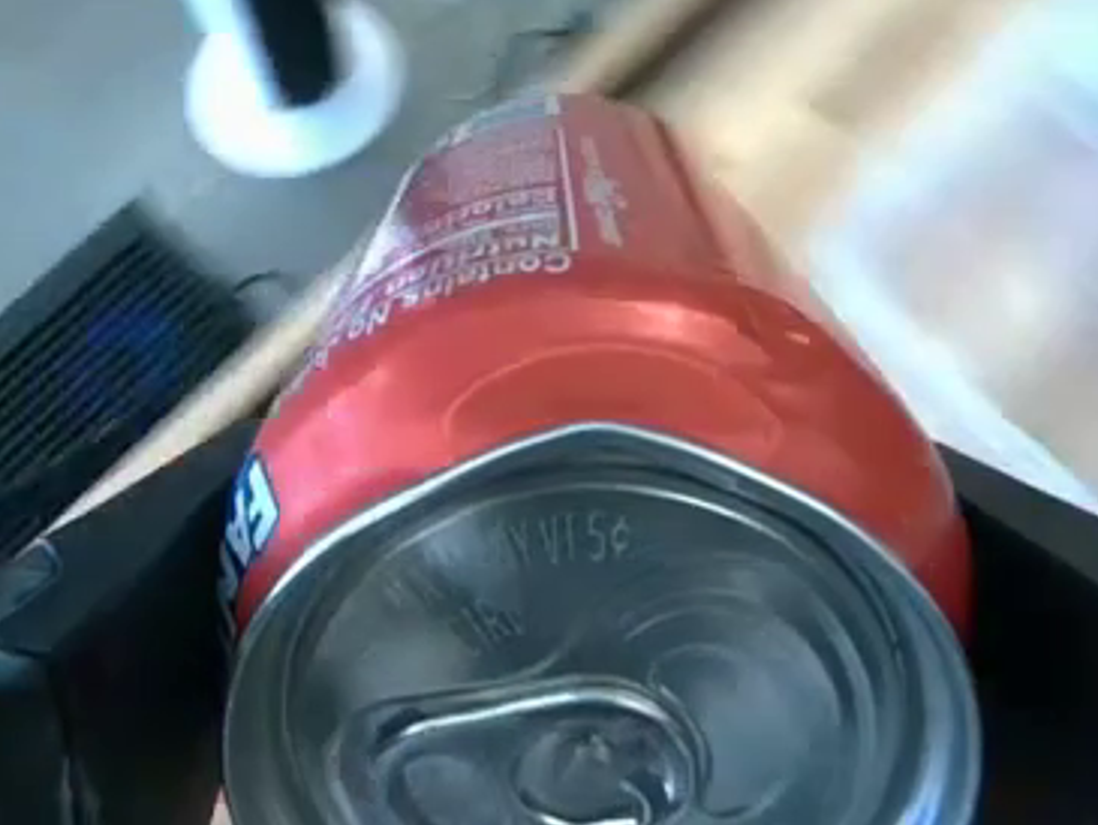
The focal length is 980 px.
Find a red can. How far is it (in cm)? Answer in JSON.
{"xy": [597, 438], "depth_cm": 7.0}
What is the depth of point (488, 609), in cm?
7.2
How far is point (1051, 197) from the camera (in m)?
0.478
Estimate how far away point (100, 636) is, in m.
0.065
